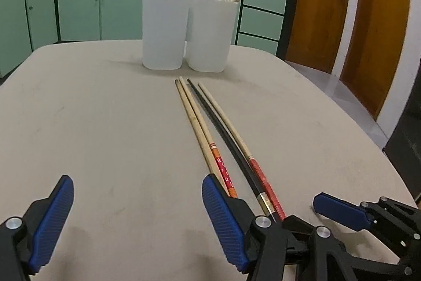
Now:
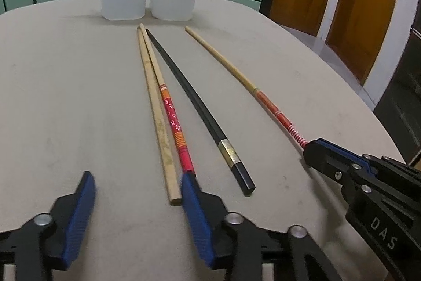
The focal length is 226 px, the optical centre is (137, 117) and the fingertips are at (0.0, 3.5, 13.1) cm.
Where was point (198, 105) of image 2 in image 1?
[242, 163]
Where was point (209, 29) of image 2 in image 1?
[241, 82]
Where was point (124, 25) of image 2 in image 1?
[163, 75]
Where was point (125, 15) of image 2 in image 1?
[164, 65]
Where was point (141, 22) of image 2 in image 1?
[179, 75]
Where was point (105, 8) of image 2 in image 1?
[145, 57]
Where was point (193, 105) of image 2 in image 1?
[238, 164]
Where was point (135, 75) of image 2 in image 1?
[179, 130]
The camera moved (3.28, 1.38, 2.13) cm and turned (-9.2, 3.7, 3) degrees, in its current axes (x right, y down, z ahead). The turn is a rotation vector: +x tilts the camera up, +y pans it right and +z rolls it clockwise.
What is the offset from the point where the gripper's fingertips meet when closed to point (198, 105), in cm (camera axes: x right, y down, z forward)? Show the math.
Same point in image 1: (242, 163)
Lens distortion: too large to triangulate
Depth ≈ 17.4 cm
Right of the camera ≈ 4.9 cm
Down from the camera ≈ -1.0 cm
Offset = (right, down, depth) - fingertips = (4.9, -1.0, 17.4) - (0.0, 3.5, 13.1) = (4.9, -4.5, 4.3) cm
Is that point where the fingertips would close? no
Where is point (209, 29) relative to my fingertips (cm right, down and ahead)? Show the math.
Same point in image 1: (241, 82)
Lens distortion: too large to triangulate
Depth ≈ 30.1 cm
Right of the camera ≈ 10.6 cm
Down from the camera ≈ -12.9 cm
Offset = (right, down, depth) - fingertips = (10.6, -12.9, 30.1) - (0.0, 3.5, 13.1) = (10.6, -16.4, 17.0) cm
Is that point where the fingertips would close? no
